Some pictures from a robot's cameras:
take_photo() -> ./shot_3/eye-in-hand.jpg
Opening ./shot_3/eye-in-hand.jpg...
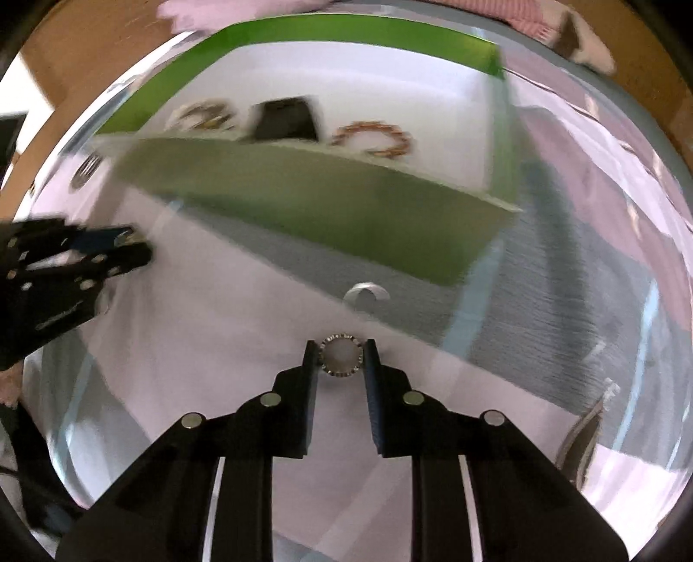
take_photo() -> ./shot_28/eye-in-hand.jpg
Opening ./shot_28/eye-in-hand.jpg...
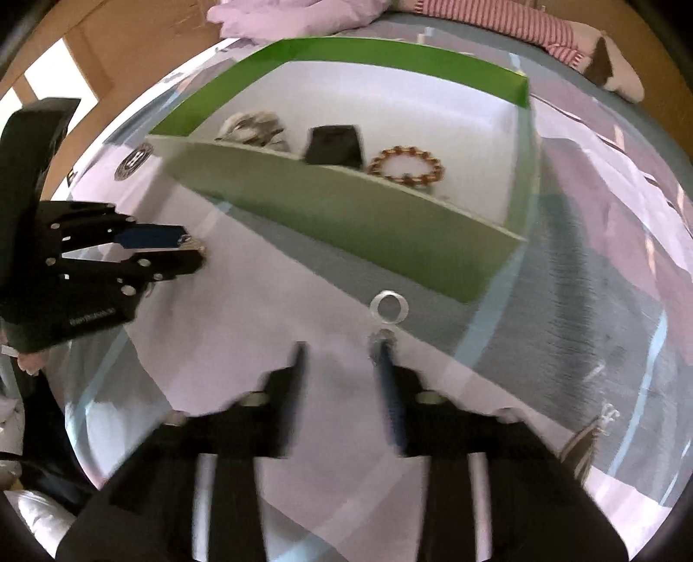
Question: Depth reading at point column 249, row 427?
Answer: Relative to the camera, point column 249, row 427 sits at a depth of 6.6 cm.

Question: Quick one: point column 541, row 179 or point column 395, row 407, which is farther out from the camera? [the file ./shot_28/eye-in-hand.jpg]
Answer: Seen from the camera, of point column 395, row 407 and point column 541, row 179 the further one is point column 541, row 179.

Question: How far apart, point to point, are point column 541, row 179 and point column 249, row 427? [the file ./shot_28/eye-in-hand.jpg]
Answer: The distance separating point column 541, row 179 and point column 249, row 427 is roughly 26.1 cm.

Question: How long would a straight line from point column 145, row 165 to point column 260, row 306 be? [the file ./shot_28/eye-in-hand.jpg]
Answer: The direct distance between point column 145, row 165 and point column 260, row 306 works out to 28.8 cm.

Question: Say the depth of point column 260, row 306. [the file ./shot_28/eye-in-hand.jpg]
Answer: The range from the camera to point column 260, row 306 is 16.1 cm.

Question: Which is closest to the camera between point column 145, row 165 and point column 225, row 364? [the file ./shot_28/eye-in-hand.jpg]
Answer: Comparing point column 145, row 165 and point column 225, row 364, the smaller distance from the camera belongs to point column 225, row 364.

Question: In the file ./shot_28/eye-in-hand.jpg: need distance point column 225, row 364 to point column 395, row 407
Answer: The Euclidean distance from point column 225, row 364 to point column 395, row 407 measures 11.3 cm.

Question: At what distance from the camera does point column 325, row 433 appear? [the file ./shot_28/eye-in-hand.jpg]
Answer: Point column 325, row 433 is at a depth of 12.8 cm.

